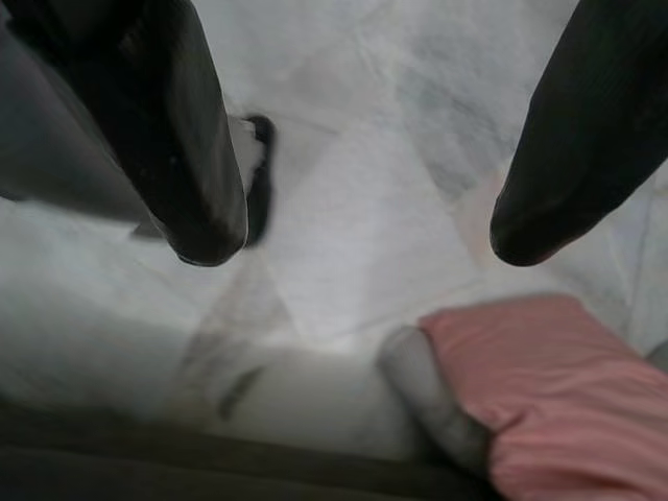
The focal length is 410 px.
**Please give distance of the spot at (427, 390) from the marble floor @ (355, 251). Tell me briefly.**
It comes to 225 mm.

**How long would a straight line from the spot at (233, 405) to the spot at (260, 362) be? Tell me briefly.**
It comes to 77 mm.

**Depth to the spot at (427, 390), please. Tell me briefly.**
The depth is 564 mm.

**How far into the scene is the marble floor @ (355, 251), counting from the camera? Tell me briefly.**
The camera is 629 mm from the marble floor @ (355, 251).

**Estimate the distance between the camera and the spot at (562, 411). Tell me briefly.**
It's about 447 mm away.

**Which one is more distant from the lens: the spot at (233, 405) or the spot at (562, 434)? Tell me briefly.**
My answer is the spot at (233, 405).

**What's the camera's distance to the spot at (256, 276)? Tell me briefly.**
Maybe 618 mm.

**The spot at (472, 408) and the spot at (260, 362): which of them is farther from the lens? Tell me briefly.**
The spot at (260, 362) sits farther back.

